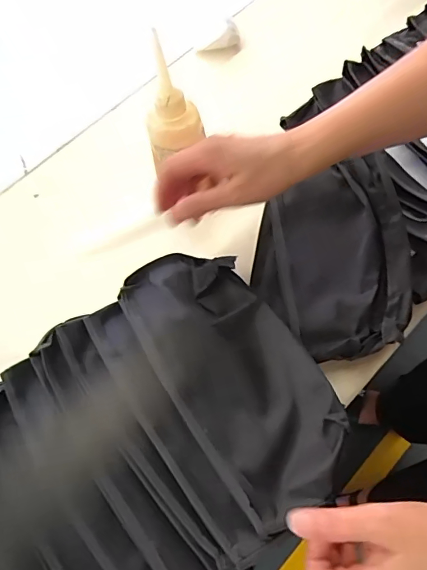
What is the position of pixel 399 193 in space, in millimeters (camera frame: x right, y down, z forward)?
(195, -96, 453)

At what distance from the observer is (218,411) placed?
351 mm

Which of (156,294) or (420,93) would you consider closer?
(420,93)

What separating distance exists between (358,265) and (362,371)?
0.102 meters

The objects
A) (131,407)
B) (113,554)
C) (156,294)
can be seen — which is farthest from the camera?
(156,294)

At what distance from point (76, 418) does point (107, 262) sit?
23.3 cm

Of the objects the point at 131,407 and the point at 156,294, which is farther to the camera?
the point at 156,294

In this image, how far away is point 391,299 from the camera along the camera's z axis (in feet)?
1.299

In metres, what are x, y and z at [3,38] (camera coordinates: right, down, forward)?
(-0.408, -0.477, 0.833)

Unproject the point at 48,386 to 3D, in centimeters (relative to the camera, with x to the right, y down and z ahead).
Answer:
(-14.2, 8.7, 36.9)

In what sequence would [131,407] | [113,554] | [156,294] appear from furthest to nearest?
[156,294], [131,407], [113,554]

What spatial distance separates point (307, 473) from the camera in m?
0.324

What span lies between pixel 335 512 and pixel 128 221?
0.384 m

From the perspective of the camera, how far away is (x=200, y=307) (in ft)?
1.305

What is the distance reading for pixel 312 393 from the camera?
1.158 feet

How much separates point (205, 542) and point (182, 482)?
46 mm

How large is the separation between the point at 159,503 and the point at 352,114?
0.341 metres

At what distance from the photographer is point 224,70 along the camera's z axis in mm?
608

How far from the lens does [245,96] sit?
0.636 m

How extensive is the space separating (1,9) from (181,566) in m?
0.944

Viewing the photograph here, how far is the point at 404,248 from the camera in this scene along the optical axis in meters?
0.409

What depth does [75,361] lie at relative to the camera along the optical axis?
14.62 inches
